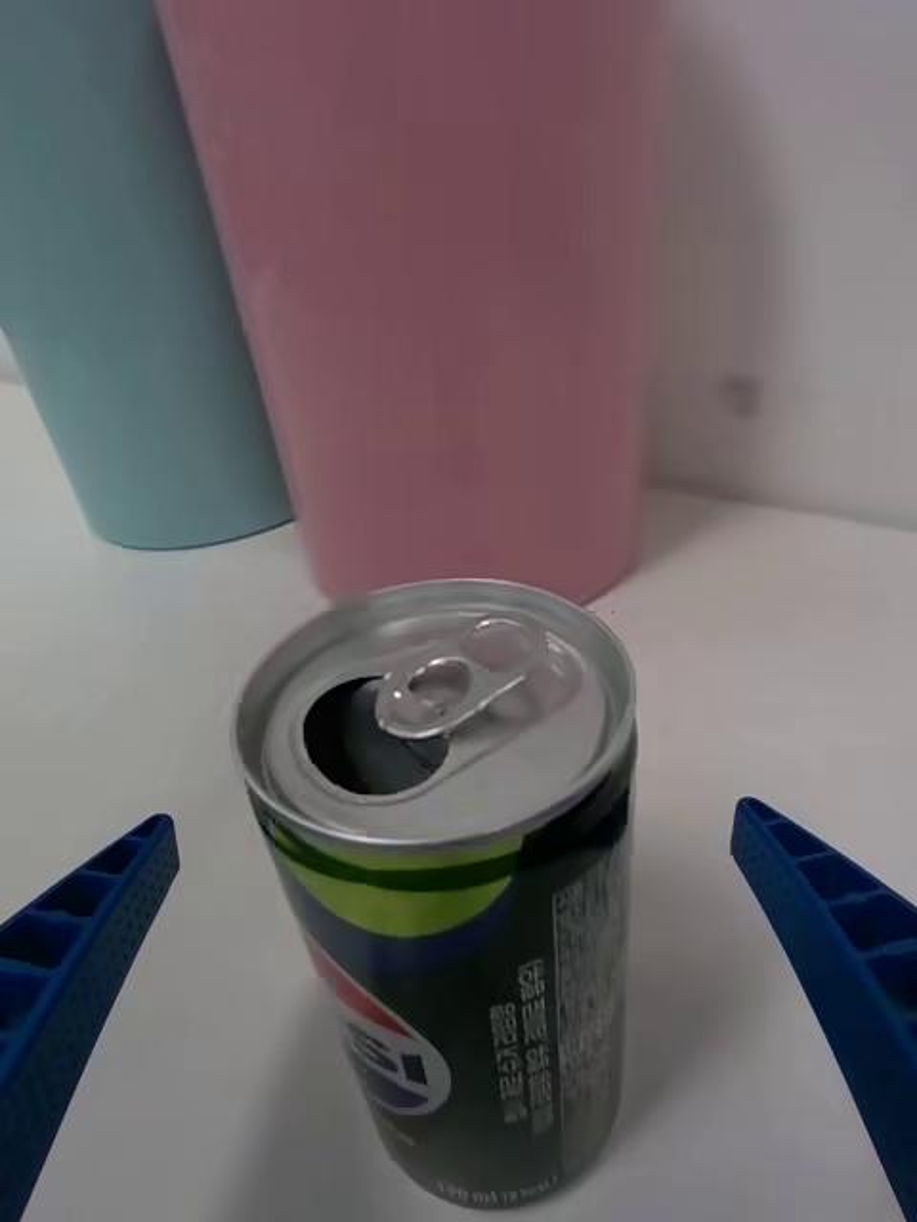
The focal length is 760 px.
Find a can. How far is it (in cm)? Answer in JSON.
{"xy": [453, 816], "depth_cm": 8.2}
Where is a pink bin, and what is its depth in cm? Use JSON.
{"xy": [440, 273], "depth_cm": 21.5}
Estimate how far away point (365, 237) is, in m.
0.211
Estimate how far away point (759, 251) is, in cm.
29.6
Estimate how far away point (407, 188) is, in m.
0.202
